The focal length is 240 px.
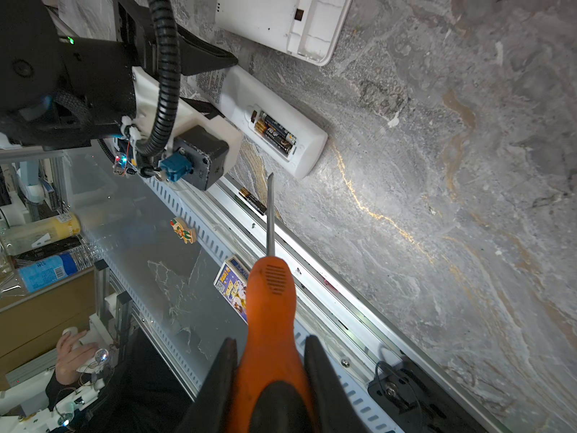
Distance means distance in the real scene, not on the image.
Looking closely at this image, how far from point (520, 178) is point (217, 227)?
31.3 cm

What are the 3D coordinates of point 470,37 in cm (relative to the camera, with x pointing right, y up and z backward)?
(11.6, 10.8, -16.5)

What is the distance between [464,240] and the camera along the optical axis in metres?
0.20

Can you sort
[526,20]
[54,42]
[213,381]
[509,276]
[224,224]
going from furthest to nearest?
1. [224,224]
2. [509,276]
3. [526,20]
4. [54,42]
5. [213,381]

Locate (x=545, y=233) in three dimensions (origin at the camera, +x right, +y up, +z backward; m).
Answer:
(0.170, -0.010, -0.178)

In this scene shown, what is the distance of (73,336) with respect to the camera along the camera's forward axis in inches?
25.98

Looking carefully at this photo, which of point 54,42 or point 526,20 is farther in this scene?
point 526,20

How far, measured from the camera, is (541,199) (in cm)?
17.3

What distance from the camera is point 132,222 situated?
48.6 centimetres

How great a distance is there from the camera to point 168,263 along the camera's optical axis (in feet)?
1.49

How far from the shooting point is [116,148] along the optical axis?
1.417 ft

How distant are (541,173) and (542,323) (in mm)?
104

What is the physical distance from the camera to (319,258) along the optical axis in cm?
27.7

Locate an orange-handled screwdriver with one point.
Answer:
(270, 292)

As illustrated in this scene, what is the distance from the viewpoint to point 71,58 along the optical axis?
0.15 meters

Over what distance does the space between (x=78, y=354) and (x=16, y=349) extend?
1.73 meters

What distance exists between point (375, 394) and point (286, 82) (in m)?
0.33

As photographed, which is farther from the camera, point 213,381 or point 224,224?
point 224,224
